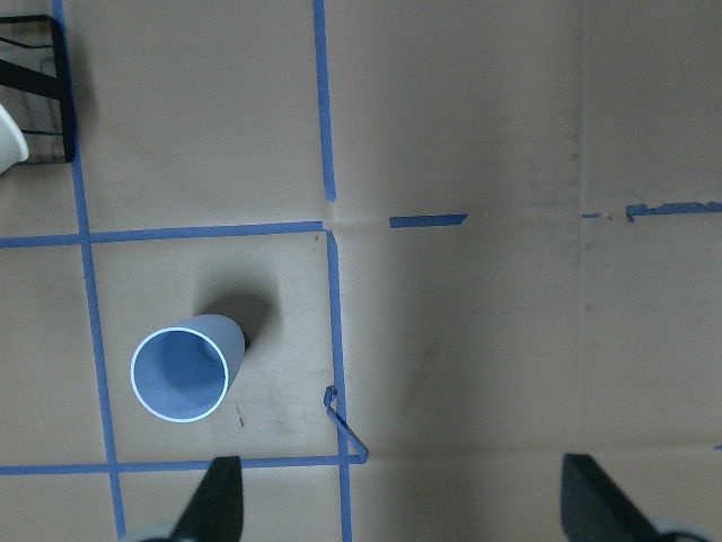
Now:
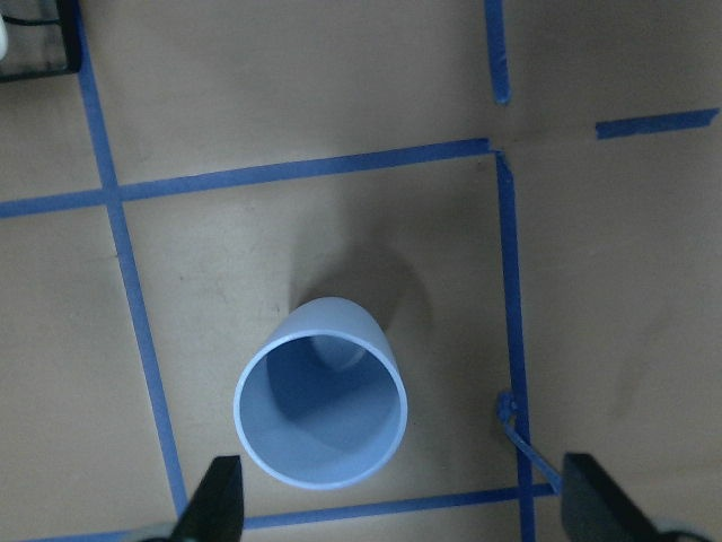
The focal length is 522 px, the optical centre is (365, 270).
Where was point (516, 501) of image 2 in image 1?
[337, 466]
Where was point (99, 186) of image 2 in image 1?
[77, 232]
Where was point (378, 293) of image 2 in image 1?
[249, 314]
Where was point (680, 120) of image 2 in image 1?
[442, 219]
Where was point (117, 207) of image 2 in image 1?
[87, 246]
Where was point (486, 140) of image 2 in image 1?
[321, 222]
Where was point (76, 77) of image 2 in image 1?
[69, 165]
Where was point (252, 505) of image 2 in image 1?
[158, 454]
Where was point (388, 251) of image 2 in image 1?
[257, 287]
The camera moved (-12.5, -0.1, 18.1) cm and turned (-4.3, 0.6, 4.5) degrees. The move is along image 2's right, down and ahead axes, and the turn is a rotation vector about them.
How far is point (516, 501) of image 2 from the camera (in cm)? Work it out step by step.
In image 1: (337, 466)
Lens distortion: small
With the camera's turn undone = (337, 466) rotated by (4.3, -0.6, -4.5) degrees = (346, 424)
Shift in x = 346 - 516 = -170 px
Pixels from centre = 346 - 365 = -19 px
Depth = (focal length * move right - pixels from centre * move ahead) / shift = (522 * (-12.5) - (-19) * 18.1) / (-170) = (-6525 - (-343.9)) / (-170) = -6181.1 / (-170) = 36.4 cm
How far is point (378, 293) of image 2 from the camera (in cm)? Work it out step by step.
In image 1: (249, 314)
Lens distortion: small
With the camera's turn undone = (249, 314) rotated by (4.3, -0.6, -4.5) degrees = (246, 284)
Shift in x = 246 - 378 = -132 px
Pixels from centre = 246 - 365 = -119 px
Depth = (focal length * move right - pixels from centre * move ahead) / shift = (522 * (-12.5) - (-119) * 18.1) / (-132) = (-6525 - (-2153.9)) / (-132) = -4371.1 / (-132) = 33.1 cm
